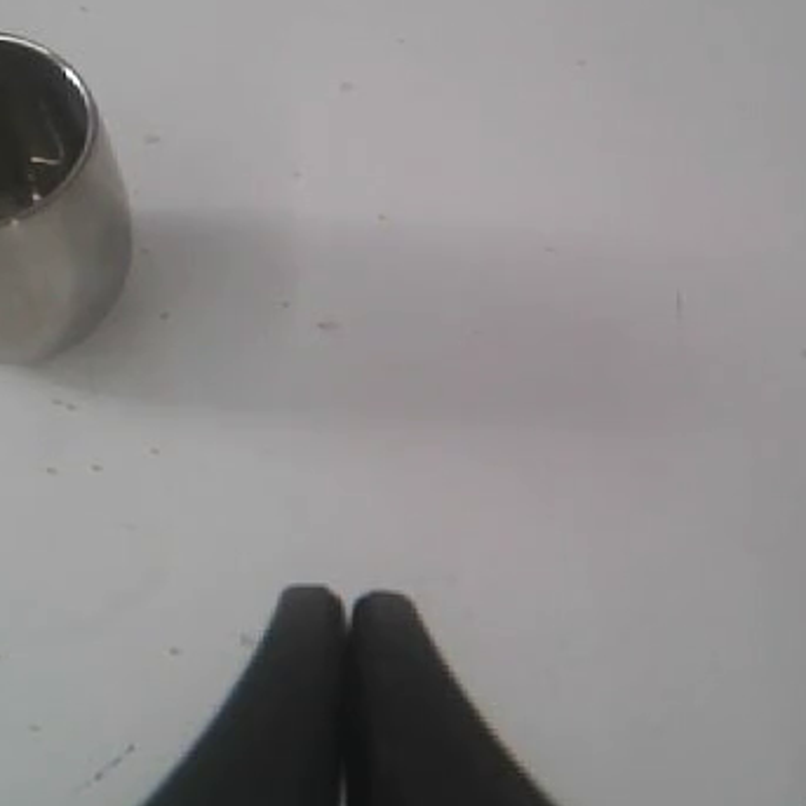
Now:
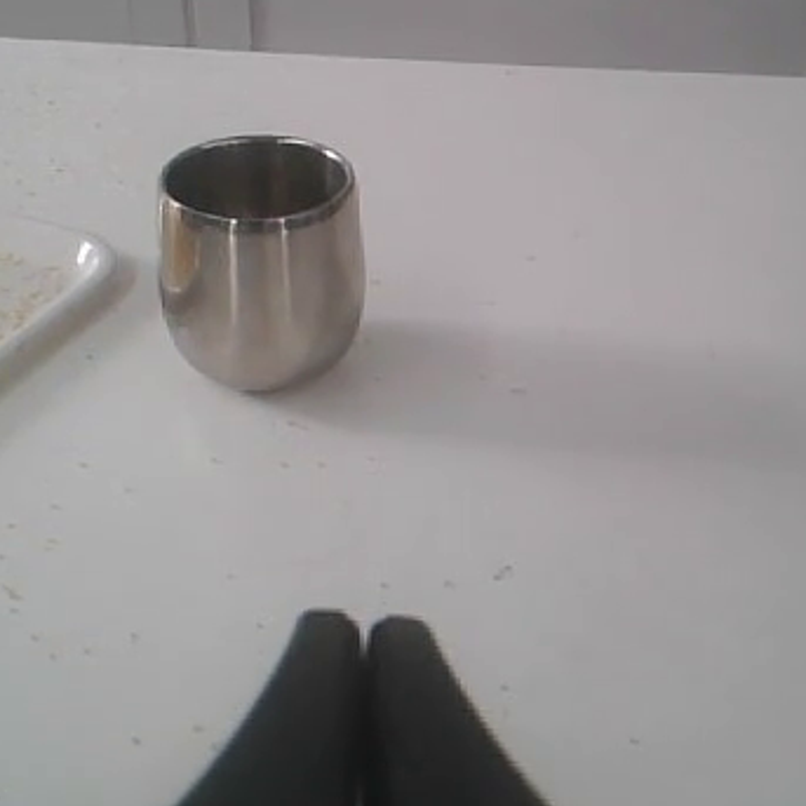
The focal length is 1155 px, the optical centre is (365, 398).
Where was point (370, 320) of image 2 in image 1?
[146, 222]
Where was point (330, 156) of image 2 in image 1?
[64, 72]
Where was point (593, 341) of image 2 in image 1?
[413, 237]
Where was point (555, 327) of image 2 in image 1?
[370, 215]
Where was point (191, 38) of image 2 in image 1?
out of view
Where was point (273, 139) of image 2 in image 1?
out of view
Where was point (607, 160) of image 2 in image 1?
out of view
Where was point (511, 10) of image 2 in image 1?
out of view
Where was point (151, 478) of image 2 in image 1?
out of view
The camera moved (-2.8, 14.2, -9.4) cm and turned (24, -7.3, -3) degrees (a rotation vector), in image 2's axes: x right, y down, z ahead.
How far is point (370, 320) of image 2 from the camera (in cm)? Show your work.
Same point in image 1: (146, 222)
Lens distortion: small
With the camera's turn undone = (146, 222) rotated by (-24, 7.3, 3) degrees = (291, 706)
Shift in y = 706 - 320 = 386 px
Pixels from centre = 706 - 398 = 308 px
Depth = (focal length × move down - pixels from centre × move ahead) / shift = (1155 × 14.2 - 308 × (-9.4)) / 386 = (16401 - (-2895.2)) / 386 = 19296.2 / 386 = 50.0 cm
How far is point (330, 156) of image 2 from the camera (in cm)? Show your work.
Same point in image 1: (64, 72)
Lens distortion: small
With the camera's turn undone = (64, 72) rotated by (-24, 7.3, 3) degrees = (229, 557)
Shift in y = 557 - 156 = 401 px
Pixels from centre = 557 - 398 = 159 px
Depth = (focal length × move down - pixels from centre × move ahead) / shift = (1155 × 14.2 - 159 × (-9.4)) / 401 = (16401 - (-1494.6)) / 401 = 17895.6 / 401 = 44.6 cm
